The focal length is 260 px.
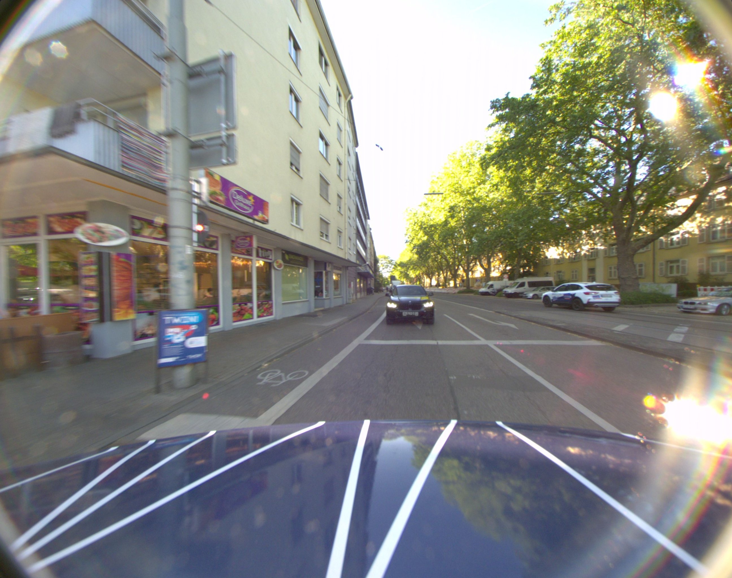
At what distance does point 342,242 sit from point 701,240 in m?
33.5

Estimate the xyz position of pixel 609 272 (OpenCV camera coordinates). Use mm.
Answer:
(32194, -2613, 34256)

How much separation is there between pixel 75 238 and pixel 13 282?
355cm

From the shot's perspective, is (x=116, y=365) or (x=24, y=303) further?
(x=24, y=303)

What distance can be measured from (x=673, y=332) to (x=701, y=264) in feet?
85.2

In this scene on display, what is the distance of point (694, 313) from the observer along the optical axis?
44.0 feet

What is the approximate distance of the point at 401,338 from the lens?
9147 mm

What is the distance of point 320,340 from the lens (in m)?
8.33

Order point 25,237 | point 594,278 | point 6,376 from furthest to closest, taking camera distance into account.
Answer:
1. point 594,278
2. point 25,237
3. point 6,376

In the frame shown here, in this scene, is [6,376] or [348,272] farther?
[348,272]

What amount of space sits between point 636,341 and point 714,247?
28.6m

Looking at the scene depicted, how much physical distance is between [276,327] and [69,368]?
18.8 feet

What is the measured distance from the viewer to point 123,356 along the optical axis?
5451mm

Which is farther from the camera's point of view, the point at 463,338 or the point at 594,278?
the point at 594,278

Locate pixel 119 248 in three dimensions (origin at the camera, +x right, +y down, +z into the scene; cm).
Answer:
(-493, -87, 511)

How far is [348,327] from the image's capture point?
1102 centimetres

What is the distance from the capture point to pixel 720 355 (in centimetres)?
608

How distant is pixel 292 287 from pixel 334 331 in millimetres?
5264

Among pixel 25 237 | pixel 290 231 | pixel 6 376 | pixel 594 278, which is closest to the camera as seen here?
pixel 6 376

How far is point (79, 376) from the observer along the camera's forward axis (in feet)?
15.3

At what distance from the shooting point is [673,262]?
26723 mm

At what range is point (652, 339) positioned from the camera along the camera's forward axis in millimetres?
7901

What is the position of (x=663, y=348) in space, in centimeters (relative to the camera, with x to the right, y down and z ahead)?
(783, 151, 681)
